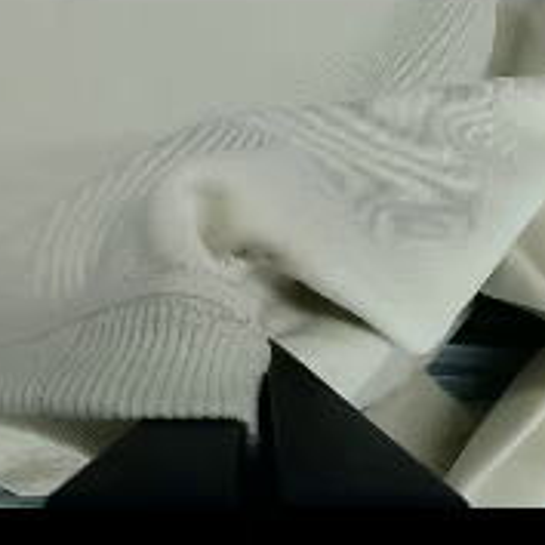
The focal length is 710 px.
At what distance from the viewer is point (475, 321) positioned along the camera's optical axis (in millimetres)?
447

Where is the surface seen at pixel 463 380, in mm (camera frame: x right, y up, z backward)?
(123, -70, -459)

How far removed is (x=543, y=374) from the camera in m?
0.398

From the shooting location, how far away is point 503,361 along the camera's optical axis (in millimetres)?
457

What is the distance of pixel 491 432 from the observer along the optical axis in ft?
1.304

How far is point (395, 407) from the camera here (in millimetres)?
452

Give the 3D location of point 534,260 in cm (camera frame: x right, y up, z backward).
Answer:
(15.3, 0.7, -41.8)

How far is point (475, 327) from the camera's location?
17.65 inches

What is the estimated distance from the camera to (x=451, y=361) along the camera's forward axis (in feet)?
1.491

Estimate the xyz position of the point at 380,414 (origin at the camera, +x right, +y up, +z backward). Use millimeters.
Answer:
(69, -90, -450)

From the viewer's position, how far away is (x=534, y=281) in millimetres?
396

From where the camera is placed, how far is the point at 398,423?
453 mm
